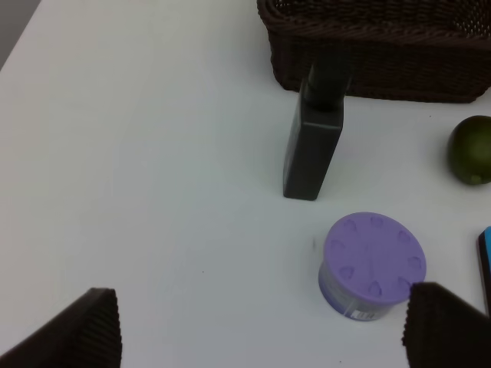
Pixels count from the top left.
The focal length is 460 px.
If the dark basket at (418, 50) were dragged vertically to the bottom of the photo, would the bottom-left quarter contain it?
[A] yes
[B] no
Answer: [B] no
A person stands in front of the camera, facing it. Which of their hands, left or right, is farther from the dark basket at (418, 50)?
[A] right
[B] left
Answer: [A] right
